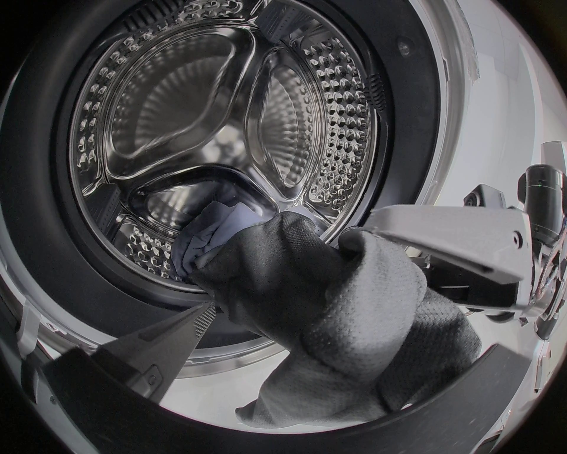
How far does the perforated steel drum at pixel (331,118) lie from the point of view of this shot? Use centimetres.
Looks like 30 cm.

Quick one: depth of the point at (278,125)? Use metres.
0.31 m.

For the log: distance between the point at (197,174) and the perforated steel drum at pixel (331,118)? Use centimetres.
Roughly 32 cm.

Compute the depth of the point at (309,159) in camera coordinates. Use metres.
The depth is 0.40 m.

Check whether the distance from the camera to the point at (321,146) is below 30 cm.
nope

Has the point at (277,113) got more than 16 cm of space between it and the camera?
yep

